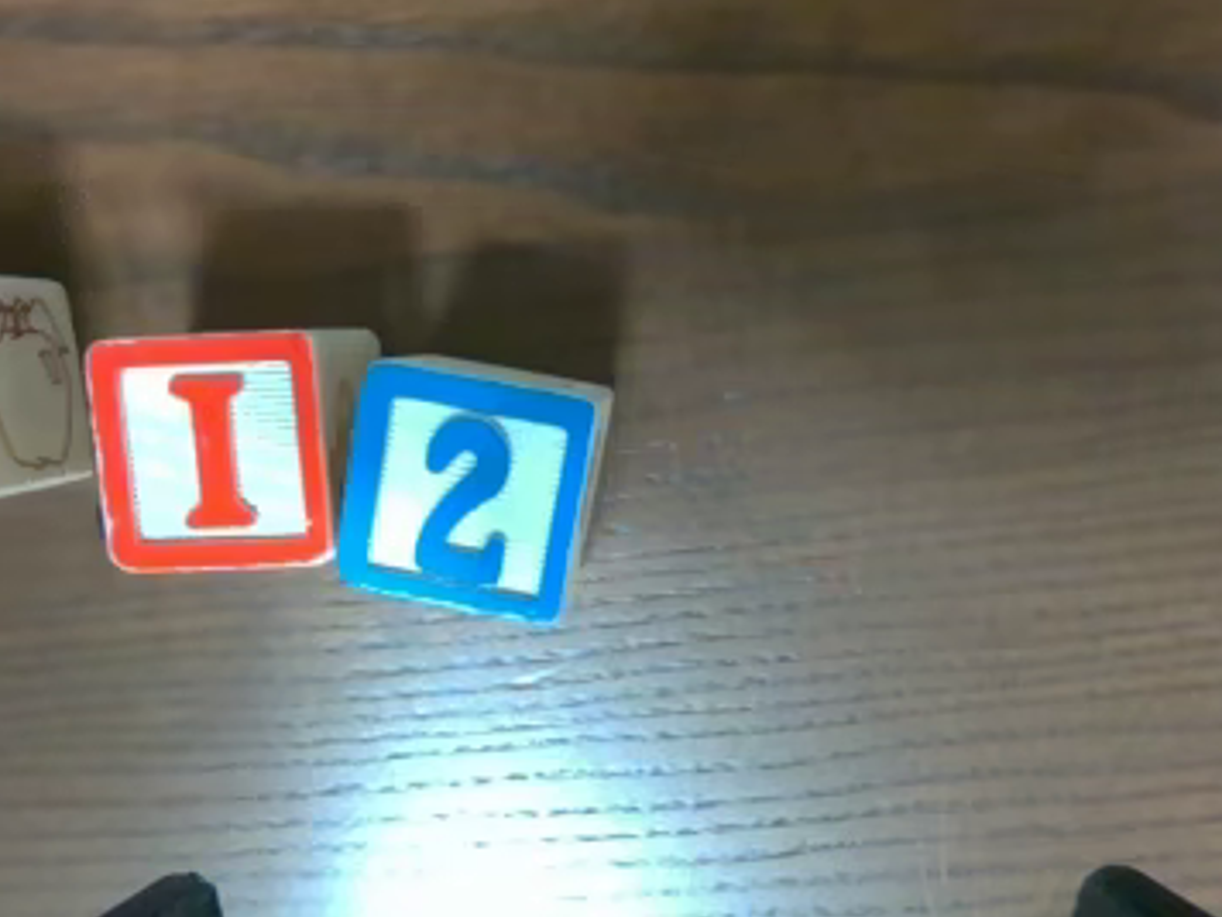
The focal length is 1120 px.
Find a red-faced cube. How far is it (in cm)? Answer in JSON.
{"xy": [217, 403], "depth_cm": 13.9}
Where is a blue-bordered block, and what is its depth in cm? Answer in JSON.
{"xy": [478, 437], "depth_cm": 13.8}
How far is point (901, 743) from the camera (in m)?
0.17
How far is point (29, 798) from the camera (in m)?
0.18
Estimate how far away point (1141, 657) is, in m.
0.17
